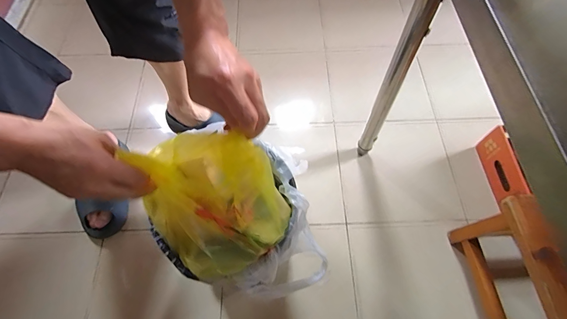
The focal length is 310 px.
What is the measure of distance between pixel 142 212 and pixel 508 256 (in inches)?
35.01

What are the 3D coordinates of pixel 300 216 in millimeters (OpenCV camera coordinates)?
(29, 97, 523)

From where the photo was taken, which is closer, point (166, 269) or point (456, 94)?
point (166, 269)

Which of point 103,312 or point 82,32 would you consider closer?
point 103,312

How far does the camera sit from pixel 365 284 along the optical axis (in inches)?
27.22

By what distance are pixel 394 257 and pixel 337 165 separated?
0.881 ft

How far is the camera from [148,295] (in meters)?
0.703

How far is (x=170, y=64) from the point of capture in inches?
26.18

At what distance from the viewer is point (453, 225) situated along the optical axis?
756mm

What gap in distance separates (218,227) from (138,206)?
455 mm

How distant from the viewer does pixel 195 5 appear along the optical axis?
12.78 inches

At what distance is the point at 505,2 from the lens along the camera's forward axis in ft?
0.985

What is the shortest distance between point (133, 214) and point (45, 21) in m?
0.944

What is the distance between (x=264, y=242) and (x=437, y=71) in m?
0.995

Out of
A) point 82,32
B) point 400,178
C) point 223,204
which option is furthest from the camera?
point 82,32

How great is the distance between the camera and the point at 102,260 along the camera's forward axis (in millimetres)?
734

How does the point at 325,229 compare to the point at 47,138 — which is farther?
the point at 325,229

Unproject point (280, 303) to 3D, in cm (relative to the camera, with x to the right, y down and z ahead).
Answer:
(-0.7, 32.2, 68.5)

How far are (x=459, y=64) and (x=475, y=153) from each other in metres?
0.368

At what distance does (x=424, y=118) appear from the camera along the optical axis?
91.4 centimetres

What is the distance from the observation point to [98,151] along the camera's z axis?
326 mm

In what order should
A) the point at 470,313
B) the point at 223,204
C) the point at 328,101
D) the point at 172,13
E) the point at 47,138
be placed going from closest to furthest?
1. the point at 47,138
2. the point at 223,204
3. the point at 172,13
4. the point at 470,313
5. the point at 328,101

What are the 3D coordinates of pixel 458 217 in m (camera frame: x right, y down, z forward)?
(0.437, 0.145, 0.765)
